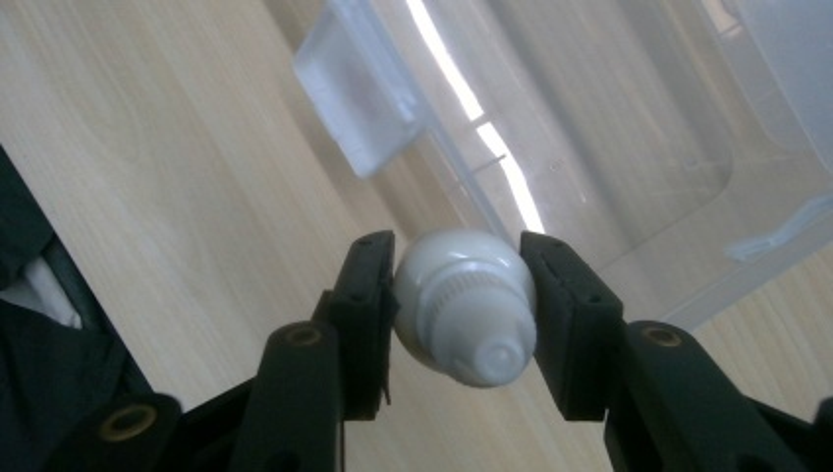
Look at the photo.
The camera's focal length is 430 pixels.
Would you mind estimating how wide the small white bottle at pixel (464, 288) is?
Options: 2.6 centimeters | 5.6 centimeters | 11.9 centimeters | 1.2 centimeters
2.6 centimeters
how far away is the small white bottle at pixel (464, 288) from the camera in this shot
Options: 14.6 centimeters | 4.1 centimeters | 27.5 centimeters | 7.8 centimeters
7.8 centimeters
